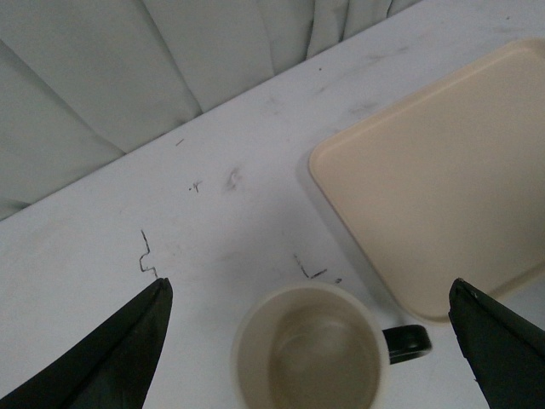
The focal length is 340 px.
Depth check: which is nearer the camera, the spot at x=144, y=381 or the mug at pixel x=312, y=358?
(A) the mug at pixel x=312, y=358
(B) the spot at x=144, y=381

(B)

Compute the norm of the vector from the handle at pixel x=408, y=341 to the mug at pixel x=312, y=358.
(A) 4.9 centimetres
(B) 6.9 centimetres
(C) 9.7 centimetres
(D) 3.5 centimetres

(C)

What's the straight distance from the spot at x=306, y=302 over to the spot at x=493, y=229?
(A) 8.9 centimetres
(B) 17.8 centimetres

(B)

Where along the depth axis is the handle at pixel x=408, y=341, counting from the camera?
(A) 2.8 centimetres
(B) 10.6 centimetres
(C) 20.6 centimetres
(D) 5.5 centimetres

(C)

